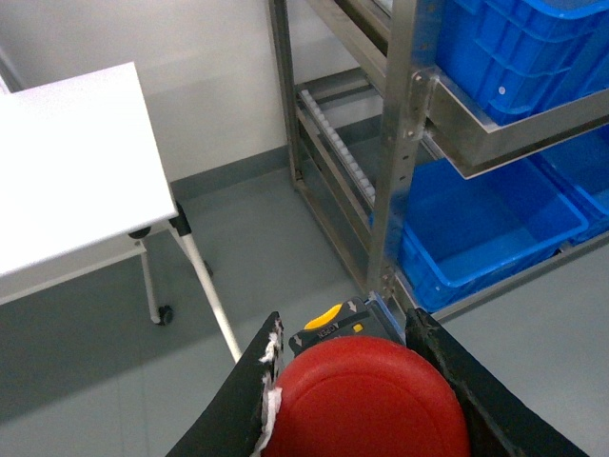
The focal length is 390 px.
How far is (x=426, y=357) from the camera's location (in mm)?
83

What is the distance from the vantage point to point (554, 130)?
58.8cm

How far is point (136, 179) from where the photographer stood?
23.14 inches

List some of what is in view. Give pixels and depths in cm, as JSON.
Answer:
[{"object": "red button", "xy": [366, 405], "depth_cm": 6.8}]

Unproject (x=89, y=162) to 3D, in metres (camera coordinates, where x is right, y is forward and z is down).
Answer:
(-0.364, 0.622, -0.122)

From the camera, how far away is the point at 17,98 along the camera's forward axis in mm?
751

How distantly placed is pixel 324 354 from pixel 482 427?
0.096 ft

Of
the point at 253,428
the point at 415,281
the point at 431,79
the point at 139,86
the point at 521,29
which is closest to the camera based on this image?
the point at 253,428

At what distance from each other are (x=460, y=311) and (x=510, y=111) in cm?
78.1

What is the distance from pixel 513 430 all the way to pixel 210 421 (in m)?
0.05

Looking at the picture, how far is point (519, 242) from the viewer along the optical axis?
1043mm

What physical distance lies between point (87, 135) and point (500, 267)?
84.4 cm

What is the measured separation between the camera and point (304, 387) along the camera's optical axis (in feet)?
0.23

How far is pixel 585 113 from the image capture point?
587 mm

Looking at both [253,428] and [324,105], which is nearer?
[253,428]

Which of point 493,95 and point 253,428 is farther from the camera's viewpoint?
point 493,95

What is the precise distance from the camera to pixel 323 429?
0.07 meters

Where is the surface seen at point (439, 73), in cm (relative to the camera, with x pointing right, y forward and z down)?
(18.9, 58.3, -24.9)
